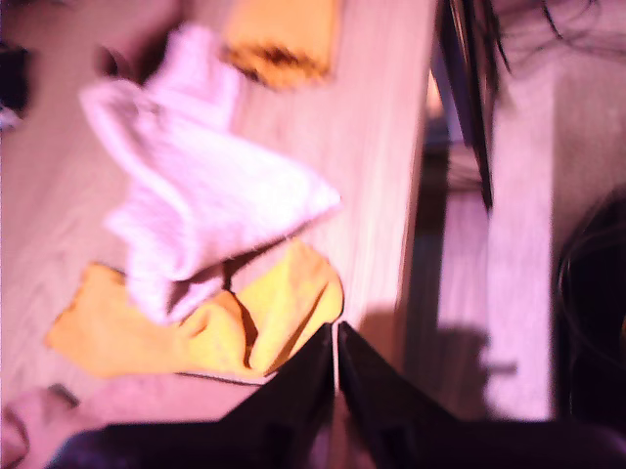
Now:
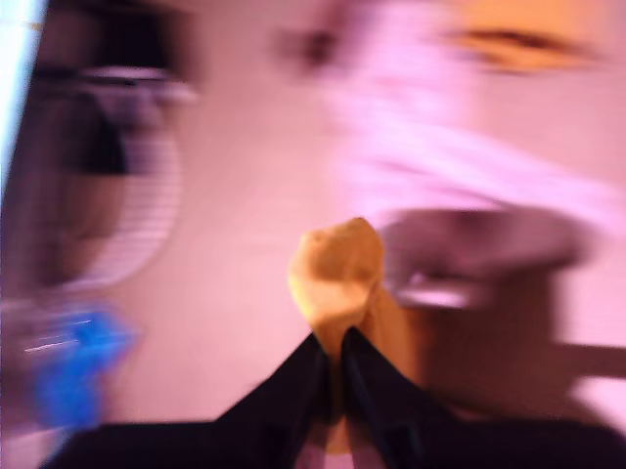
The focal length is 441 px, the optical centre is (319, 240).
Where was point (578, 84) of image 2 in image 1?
[312, 91]
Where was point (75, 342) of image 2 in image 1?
out of view
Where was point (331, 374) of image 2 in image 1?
on the gripper
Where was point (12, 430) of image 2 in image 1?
out of view
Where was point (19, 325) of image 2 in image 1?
out of view
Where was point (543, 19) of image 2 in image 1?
[284, 39]
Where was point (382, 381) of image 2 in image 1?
on the gripper
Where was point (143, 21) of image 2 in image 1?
out of view
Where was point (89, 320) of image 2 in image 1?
out of view
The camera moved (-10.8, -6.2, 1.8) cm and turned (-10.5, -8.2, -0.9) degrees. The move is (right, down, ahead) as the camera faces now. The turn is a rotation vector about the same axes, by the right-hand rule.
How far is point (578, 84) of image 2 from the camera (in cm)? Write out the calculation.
Match in image 1: (312, 91)
Lens distortion: small
Without the rotation = (312, 91) rotated by (10.5, 8.2, 0.9) degrees = (381, -8)
Parallax in x = 381 - 578 = -197 px
Pixels from centre = 381 - 319 = 62 px
Depth = (focal length * move right - pixels from centre * move ahead) / parallax = (441 * (-10.8) - 62 * 1.8) / (-197) = (-4762.8 - 111.6) / (-197) = -4874.4 / (-197) = 24.7 cm
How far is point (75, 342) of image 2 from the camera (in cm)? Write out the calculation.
Match in image 1: out of view, so can't triangulate
Depth by eye ≈ 42.2 cm
